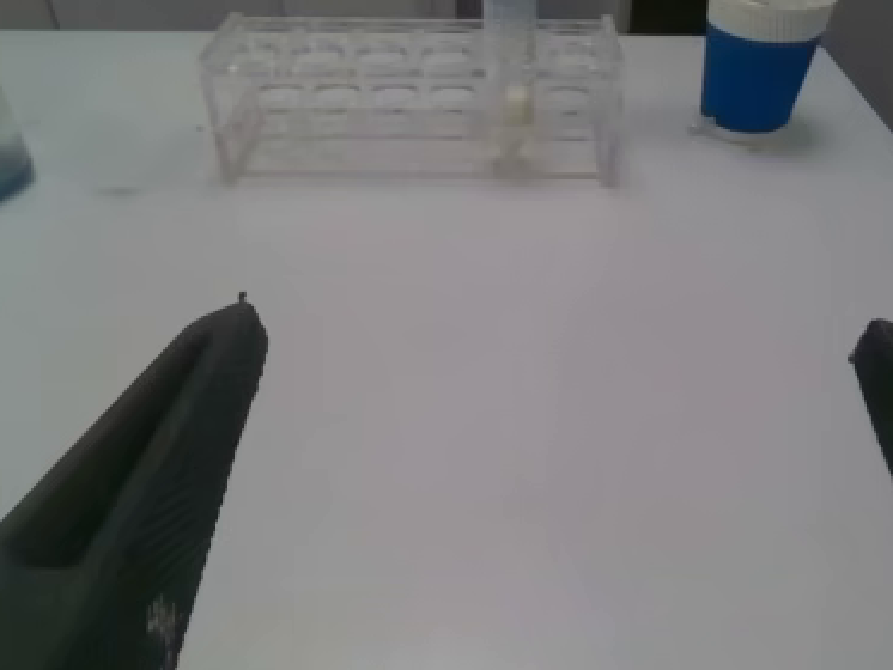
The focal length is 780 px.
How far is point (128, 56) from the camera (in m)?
0.607
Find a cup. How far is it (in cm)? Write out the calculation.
Position in the image: (774, 1)
Edge pixels: (708, 37), (818, 44)
Size in pixels = √((818 − 708)² + (44 − 37)²) = 110 px
Actual size ≈ 6.6 cm
Depth = focal length × actual size ÷ size in pixels = 780 × 6.6 ÷ 110 = 46.8 cm
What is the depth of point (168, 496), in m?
0.091
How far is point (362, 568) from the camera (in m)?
0.280
